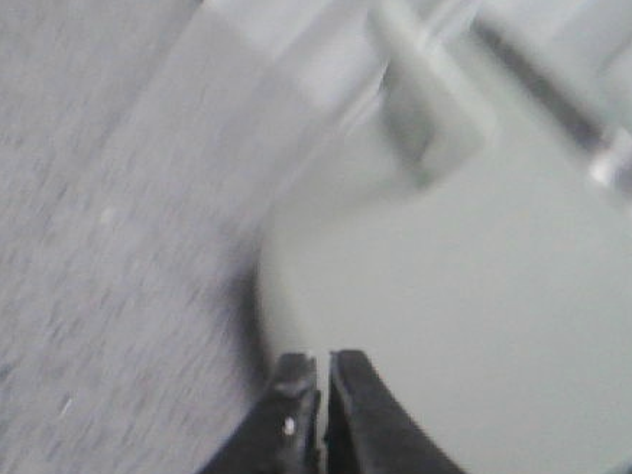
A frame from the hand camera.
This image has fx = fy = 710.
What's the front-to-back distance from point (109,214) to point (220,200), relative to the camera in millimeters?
85 millimetres
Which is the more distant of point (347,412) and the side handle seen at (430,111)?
The side handle seen at (430,111)
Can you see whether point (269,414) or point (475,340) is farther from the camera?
Point (475,340)
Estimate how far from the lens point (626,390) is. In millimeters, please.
196 millimetres
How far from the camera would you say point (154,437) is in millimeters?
215 millimetres
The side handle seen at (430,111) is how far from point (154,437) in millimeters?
129 millimetres
